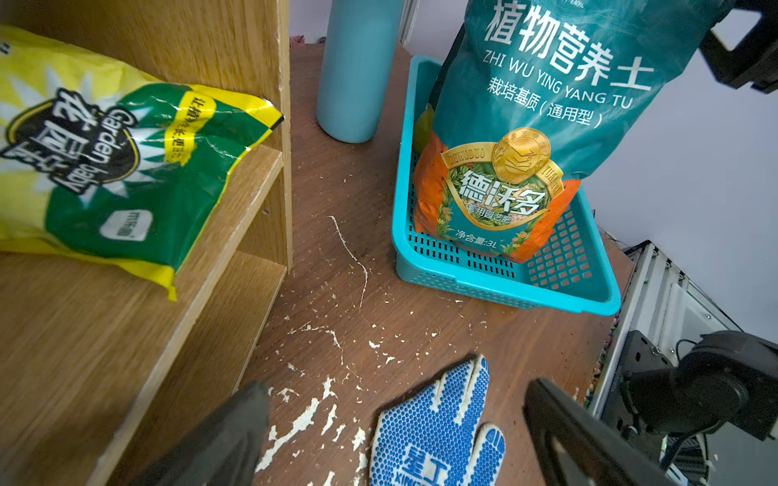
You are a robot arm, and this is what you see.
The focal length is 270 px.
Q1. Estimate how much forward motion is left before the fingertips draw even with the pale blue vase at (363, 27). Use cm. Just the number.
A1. 32.1

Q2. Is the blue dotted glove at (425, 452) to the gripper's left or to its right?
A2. right

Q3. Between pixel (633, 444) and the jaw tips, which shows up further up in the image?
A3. the jaw tips

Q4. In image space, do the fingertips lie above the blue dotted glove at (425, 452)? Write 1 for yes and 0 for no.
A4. 1

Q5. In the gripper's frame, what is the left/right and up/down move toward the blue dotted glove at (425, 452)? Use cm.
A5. right 3.2, down 19.5

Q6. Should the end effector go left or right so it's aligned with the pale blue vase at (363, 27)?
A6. left

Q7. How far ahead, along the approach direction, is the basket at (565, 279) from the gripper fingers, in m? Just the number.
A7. 0.226

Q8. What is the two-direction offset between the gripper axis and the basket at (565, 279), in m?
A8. right 0.221, down 0.112

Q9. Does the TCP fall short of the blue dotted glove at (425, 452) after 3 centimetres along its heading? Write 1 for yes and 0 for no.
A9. 1

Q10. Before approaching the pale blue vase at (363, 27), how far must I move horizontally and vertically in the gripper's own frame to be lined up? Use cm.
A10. left 3.3, up 14.9

